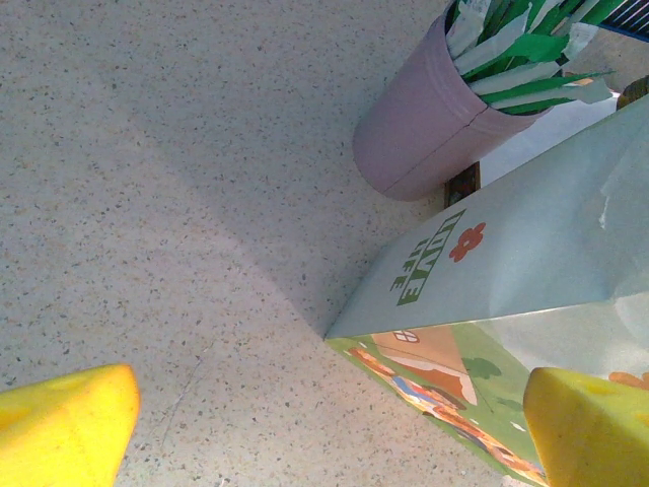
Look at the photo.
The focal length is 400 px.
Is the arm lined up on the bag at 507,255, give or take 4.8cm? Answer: no
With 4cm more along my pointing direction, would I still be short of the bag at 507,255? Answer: yes
